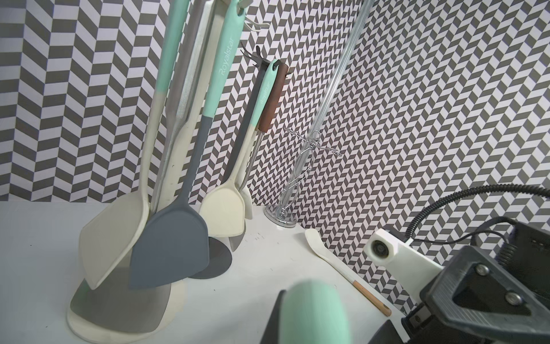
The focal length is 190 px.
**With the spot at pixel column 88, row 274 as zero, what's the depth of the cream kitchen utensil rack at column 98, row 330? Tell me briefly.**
Roughly 3.8 centimetres.

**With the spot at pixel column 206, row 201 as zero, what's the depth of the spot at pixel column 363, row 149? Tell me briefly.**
Roughly 42.6 centimetres.

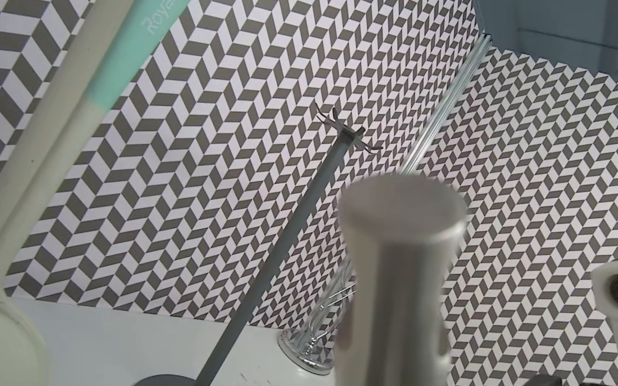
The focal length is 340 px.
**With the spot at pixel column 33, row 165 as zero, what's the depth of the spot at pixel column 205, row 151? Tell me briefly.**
Roughly 39.8 centimetres.

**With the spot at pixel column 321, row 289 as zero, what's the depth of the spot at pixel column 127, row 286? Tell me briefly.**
Roughly -35.5 centimetres.

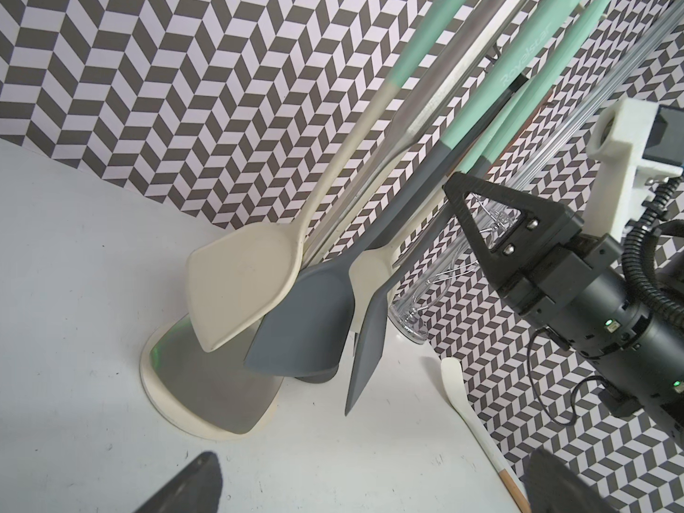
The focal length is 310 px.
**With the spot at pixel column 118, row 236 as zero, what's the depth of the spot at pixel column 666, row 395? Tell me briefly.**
Roughly -19.3 centimetres.

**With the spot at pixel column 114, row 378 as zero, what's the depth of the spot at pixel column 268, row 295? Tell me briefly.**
Roughly -4.2 centimetres.

